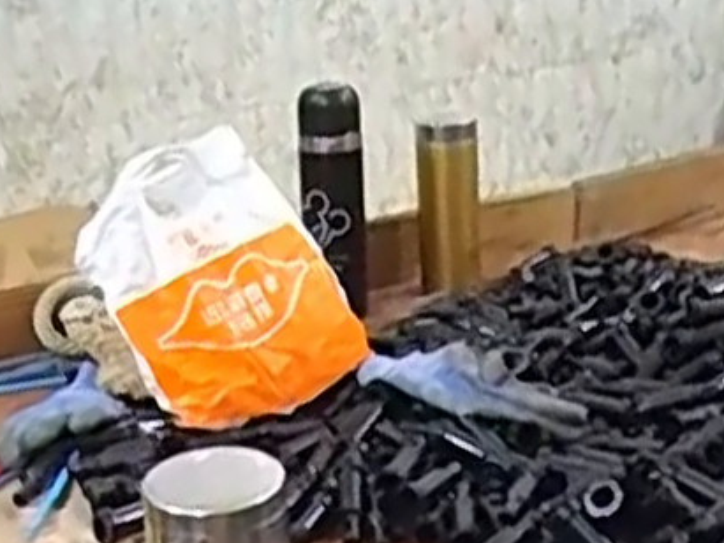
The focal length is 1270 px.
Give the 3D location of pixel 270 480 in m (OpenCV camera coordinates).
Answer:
(-0.049, 0.112, 0.679)

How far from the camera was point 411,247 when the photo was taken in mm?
1356

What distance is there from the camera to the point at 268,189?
1077 mm

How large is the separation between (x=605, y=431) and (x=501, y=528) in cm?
14.7

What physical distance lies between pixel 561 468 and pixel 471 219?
0.475m

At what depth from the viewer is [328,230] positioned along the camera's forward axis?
1230 mm

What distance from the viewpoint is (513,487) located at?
858mm

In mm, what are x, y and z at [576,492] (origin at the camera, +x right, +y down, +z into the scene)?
(138, 142, 829)

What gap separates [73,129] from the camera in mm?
2620

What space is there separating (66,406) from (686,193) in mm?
803

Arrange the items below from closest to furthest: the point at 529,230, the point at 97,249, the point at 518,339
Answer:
1. the point at 97,249
2. the point at 518,339
3. the point at 529,230

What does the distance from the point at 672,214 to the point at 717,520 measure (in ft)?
2.520

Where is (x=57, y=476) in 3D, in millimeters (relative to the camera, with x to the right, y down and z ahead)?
(-229, 154, 938)

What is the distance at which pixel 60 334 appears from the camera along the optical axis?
112.9 cm

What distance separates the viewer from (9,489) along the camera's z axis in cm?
93.1

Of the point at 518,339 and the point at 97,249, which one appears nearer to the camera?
the point at 97,249

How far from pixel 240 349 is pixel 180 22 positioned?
5.943 feet

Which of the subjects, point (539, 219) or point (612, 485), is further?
point (539, 219)

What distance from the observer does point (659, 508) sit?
78.5cm

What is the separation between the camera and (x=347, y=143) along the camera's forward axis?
1204mm

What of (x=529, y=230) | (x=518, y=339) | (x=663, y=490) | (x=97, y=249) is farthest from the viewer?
(x=529, y=230)

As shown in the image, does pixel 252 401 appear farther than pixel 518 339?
No

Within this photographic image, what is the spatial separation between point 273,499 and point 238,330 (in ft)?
1.072
